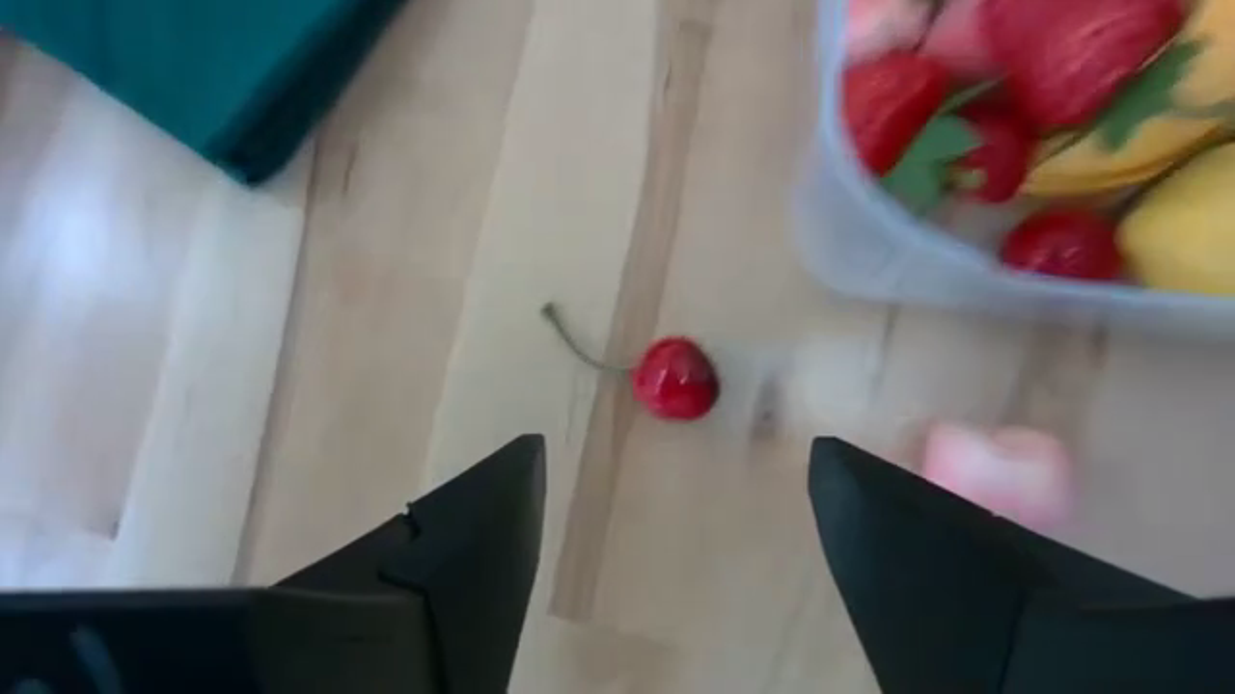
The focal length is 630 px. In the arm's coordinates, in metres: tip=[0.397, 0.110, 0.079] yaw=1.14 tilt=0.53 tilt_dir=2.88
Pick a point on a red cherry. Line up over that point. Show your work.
Red cherry: pixel (676, 382)
Going straight down, the gripper lands at: (683, 462)
Error right in the image ≈ -0.001 m
Error up in the image ≈ 0.021 m
Image right, in the arm's axes = (cos(yaw), sin(yaw)) = (cos(1.14), sin(1.14)) = (0.418, 0.909)
Image up, in the arm's axes = (-sin(yaw), cos(yaw)) = (-0.909, 0.418)
Move = error right × image right + error up × image up = -0.001 × (0.418, 0.909) + 0.021 × (-0.909, 0.418) = (-0.020, 0.008) m
Goal = tip + move = (0.397, 0.110) + (-0.020, 0.008) = (0.377, 0.118) m
Distance to move = √((-0.020)² + 0.008²) = 0.022 m
Lined up before the move (within 0.02 m)? 0.022 ≥ 0.02, so no
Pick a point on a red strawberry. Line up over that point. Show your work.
Red strawberry: pixel (894, 87)
Going straight down, the gripper lands at: (683, 462)
Error right in the image ≈ 0.053 m
Error up in the image ≈ 0.088 m
Image right, in the arm's axes = (cos(yaw), sin(yaw)) = (cos(1.14), sin(1.14)) = (0.418, 0.909)
Image up, in the arm's axes = (-sin(yaw), cos(yaw)) = (-0.909, 0.418)
Move = error right × image right + error up × image up = 0.053 × (0.418, 0.909) + 0.088 × (-0.909, 0.418) = (-0.058, 0.085) m
Goal = tip + move = (0.397, 0.110) + (-0.058, 0.085) = (0.339, 0.195) m
Distance to move = √((-0.058)² + 0.085²) = 0.103 m
Lined up before the move (within 0.02 m)? 0.103 ≥ 0.02, so no
